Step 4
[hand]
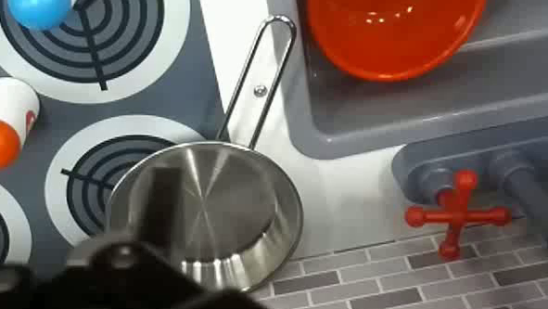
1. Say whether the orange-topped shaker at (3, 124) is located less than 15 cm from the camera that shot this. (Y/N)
N
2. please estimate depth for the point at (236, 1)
The point at (236, 1) has a depth from the camera of 37.2 cm.
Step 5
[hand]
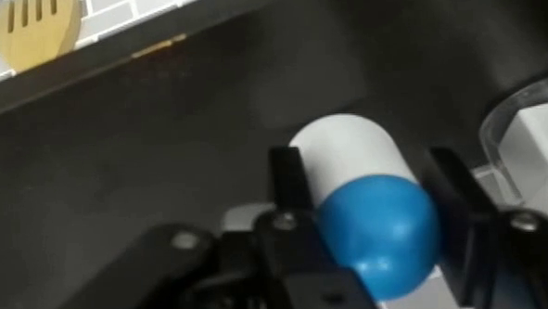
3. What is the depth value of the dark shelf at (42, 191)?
Along the camera's viewing axis, the dark shelf at (42, 191) is 18.4 cm out.
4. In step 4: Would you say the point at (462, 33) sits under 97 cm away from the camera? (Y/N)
Y
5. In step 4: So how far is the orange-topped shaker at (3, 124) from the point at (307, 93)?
The estimated distance from the point at (307, 93) to the orange-topped shaker at (3, 124) is 17.0 cm.
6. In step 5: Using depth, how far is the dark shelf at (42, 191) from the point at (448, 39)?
The straight-line distance between the dark shelf at (42, 191) and the point at (448, 39) is 11.5 cm.
